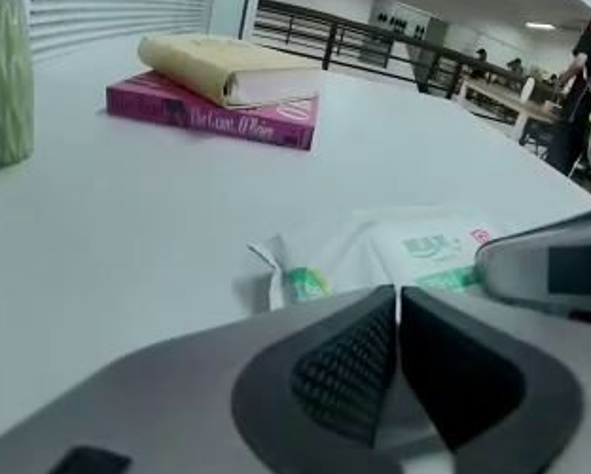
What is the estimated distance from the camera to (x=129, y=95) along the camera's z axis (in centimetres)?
29.2

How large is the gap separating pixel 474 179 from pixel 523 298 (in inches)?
10.89

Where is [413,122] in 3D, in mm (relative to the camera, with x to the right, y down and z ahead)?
(215, -210, 473)

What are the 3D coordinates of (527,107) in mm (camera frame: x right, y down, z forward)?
(1684, -888, 1482)

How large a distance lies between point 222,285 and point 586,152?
2312mm

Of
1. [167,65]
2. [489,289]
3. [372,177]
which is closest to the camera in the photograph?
[489,289]

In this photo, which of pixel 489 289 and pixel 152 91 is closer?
pixel 489 289

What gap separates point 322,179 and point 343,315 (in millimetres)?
193

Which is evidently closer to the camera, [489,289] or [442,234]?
[489,289]

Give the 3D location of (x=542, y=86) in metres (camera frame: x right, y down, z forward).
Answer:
(1.953, -1.131, 1.491)

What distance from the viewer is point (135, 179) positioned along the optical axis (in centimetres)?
22.9

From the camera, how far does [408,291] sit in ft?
0.357

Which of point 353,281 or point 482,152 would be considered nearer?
point 353,281

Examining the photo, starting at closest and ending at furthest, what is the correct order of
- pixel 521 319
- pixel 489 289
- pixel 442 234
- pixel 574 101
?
pixel 521 319 < pixel 489 289 < pixel 442 234 < pixel 574 101

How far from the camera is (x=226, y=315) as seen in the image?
0.513 ft

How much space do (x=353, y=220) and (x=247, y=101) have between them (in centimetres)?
21.2

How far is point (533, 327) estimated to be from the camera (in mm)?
61

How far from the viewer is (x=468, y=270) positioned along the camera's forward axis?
0.412 feet

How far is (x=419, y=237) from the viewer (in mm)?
140

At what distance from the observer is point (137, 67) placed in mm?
453

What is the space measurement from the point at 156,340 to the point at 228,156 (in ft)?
0.604

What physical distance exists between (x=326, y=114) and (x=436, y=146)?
0.596ft

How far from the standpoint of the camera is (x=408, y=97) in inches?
25.23
